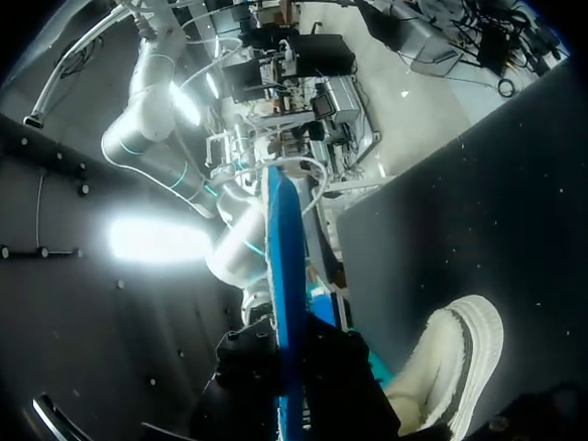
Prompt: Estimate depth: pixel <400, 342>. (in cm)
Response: Close to 34.2 centimeters.

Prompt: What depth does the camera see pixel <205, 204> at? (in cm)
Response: Pixel <205, 204> sits about 65.2 centimeters away.

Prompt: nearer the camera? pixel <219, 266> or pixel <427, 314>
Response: Pixel <427, 314> is in front.

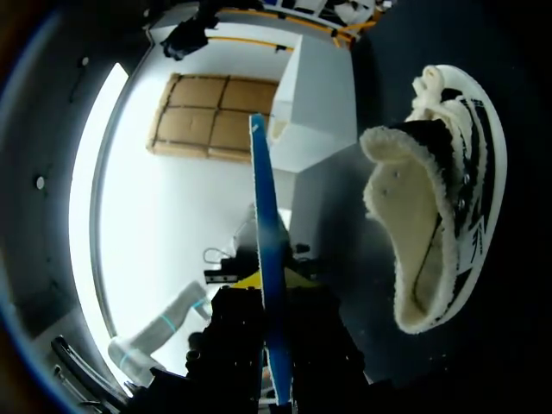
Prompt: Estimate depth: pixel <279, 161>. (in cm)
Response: Close to 56.4 centimeters.

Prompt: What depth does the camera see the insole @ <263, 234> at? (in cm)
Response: The insole @ <263, 234> sits about 8.5 centimeters away.

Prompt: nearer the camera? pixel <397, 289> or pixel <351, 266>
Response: Pixel <397, 289> is in front.

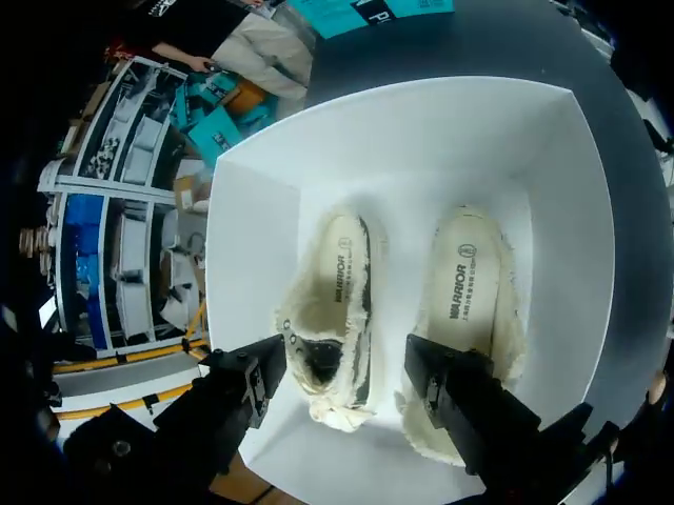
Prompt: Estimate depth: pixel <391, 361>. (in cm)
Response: Close to 22.8 centimeters.

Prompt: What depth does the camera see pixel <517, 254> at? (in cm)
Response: Pixel <517, 254> sits about 17.5 centimeters away.

